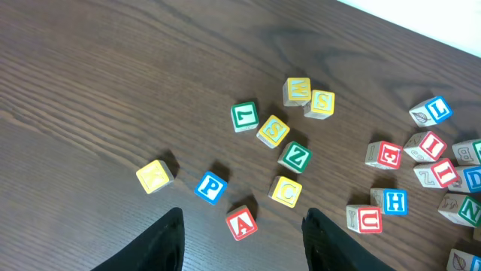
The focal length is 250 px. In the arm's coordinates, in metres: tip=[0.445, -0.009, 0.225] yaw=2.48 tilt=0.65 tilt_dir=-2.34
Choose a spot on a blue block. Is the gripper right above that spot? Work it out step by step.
Blue block: at (211, 187)
Spot straight below the gripper: (226, 193)
Gap right in the image ≈ -0.018 m
Gap up in the image ≈ 0.009 m
Image right, in the arm's axes = (cos(yaw), sin(yaw)) = (cos(2.48), sin(2.48)) = (-0.789, 0.614)
Image up, in the arm's axes = (-sin(yaw), cos(yaw)) = (-0.614, -0.789)
Move = gap right × image right + gap up × image up = -0.018 × (-0.789, 0.614) + 0.009 × (-0.614, -0.789) = (0.009, -0.018) m
Goal = tip + move = (0.445, -0.009) + (0.009, -0.018) = (0.454, -0.027) m
Distance to move = √(0.009² + (-0.018)²) = 0.02012 m
Lined up (within 0.02 m)? 0.02012 ≥ 0.02, so no
